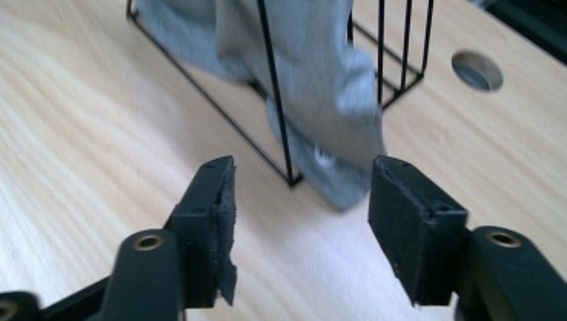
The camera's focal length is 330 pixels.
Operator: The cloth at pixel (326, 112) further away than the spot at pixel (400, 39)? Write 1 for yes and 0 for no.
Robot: 0
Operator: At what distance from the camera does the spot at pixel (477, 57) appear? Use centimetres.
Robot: About 32.1 centimetres from the camera.
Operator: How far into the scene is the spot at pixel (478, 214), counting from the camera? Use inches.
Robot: The camera is 9.4 inches from the spot at pixel (478, 214).
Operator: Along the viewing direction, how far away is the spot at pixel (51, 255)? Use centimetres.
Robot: Its depth is about 17.6 centimetres.
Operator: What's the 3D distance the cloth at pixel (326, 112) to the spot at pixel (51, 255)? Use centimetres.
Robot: Close to 16.8 centimetres.
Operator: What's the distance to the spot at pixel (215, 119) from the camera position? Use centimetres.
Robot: Somewhere near 23.3 centimetres.
